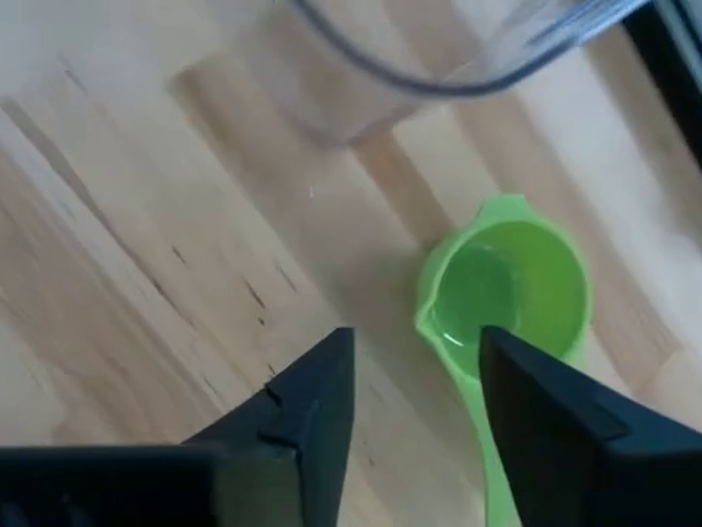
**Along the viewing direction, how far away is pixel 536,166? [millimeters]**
About 208 mm.

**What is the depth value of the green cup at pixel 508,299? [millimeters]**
About 205 mm.

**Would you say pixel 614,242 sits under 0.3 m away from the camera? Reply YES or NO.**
YES.

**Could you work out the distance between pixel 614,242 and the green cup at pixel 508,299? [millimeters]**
About 64 mm.

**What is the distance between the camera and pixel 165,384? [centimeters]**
About 18.0 cm.

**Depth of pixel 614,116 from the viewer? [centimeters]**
About 21.5 cm.

